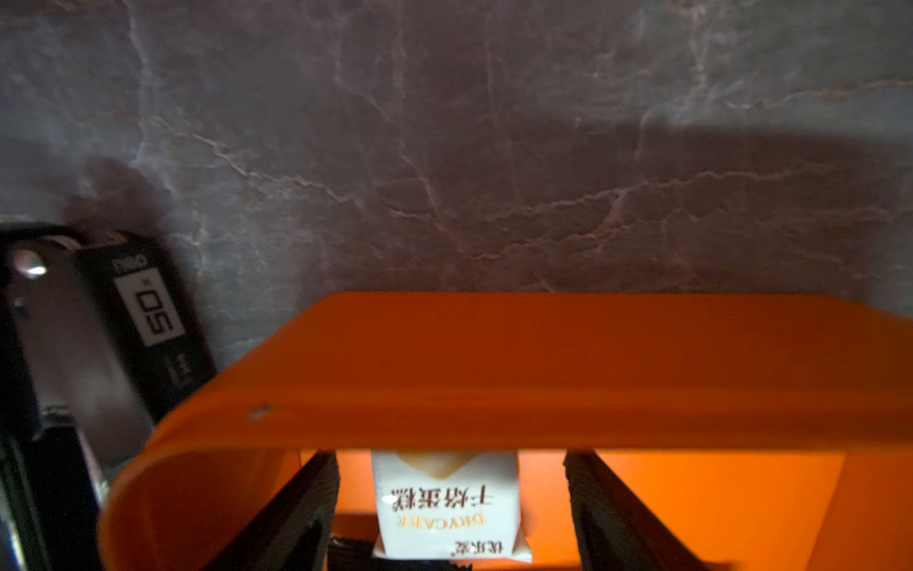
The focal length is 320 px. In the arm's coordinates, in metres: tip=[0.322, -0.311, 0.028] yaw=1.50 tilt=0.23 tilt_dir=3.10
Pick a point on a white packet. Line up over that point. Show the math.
White packet: at (448, 496)
Where the gripper would land: (453, 464)
Gap right in the image ≈ -0.001 m
Gap up in the image ≈ -0.007 m
Image right, in the arm's axes = (cos(yaw), sin(yaw)) = (cos(1.50), sin(1.50)) = (0.071, 0.997)
Image up, in the arm's axes = (-sin(yaw), cos(yaw)) = (-0.997, 0.071)
Move = gap right × image right + gap up × image up = -0.001 × (0.071, 0.997) + (-0.007) × (-0.997, 0.071) = (0.007, -0.001) m
New position = tip + move = (0.322, -0.311) + (0.007, -0.001) = (0.329, -0.312) m
Length of the move = √(0.007² + (-0.001)²) = 0.007 m
Lined up to begin with (within 0.02 m)? 0.007 < 0.02, so yes
